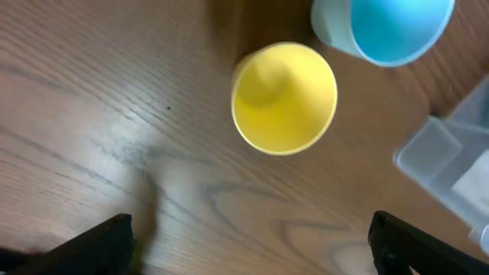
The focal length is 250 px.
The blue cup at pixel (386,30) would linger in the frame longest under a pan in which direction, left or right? Right
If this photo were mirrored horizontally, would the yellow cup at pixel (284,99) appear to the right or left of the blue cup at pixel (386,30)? Right
